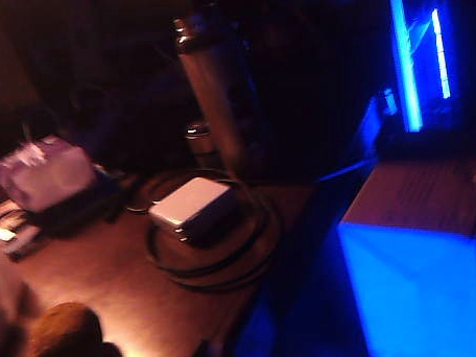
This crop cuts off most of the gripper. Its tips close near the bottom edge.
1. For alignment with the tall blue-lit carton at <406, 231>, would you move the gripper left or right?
right
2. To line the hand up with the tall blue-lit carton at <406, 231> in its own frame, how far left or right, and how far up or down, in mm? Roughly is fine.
right by 126 mm / down by 171 mm
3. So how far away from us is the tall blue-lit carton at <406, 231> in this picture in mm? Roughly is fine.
394 mm
